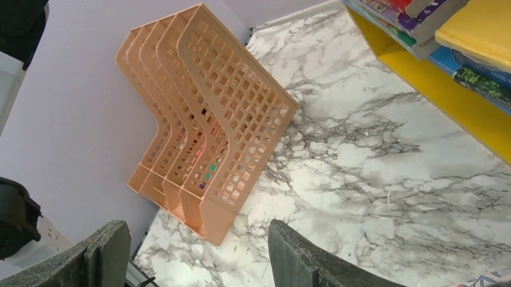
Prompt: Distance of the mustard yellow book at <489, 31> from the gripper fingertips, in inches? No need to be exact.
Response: 11 inches.

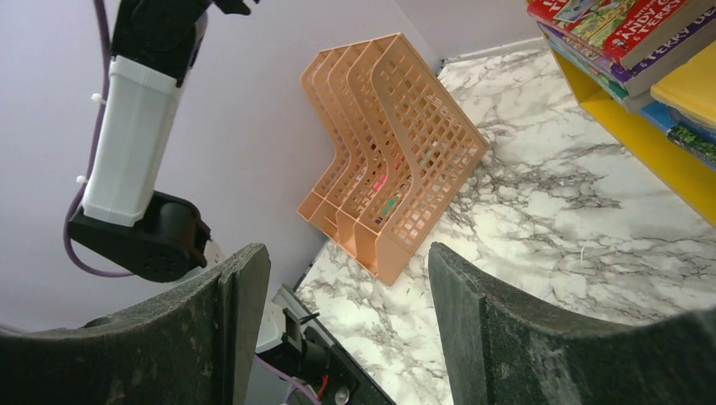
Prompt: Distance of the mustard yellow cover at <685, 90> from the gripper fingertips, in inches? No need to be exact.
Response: 12 inches.

